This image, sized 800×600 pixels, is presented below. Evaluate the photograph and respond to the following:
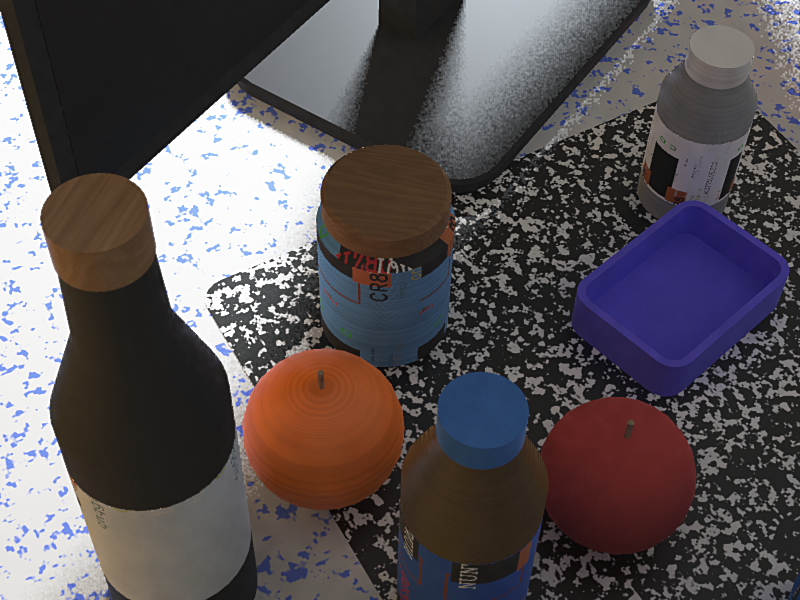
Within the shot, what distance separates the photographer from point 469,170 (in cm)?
68.6

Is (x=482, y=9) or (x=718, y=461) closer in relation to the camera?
(x=718, y=461)

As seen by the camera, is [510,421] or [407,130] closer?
[510,421]

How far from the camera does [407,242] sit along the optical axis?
0.549 meters

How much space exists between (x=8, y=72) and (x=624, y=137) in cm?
34.5

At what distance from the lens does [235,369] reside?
0.618 meters

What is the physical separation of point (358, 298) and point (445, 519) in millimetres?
152

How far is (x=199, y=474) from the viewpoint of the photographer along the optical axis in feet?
1.441

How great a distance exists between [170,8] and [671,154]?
26.0 cm

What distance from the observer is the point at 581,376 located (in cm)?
61.9

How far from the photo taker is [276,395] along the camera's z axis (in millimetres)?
538

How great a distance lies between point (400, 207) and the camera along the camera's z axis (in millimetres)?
555

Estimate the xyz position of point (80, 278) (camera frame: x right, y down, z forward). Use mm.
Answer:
(-89, -6, 369)

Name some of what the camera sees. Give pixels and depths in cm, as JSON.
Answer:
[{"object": "bottle", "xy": [142, 408], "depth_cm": 41.1}]

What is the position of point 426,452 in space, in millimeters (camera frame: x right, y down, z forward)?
(9, 52, 451)

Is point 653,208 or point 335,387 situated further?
point 653,208

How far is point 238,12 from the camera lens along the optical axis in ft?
1.840

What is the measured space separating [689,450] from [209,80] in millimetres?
255
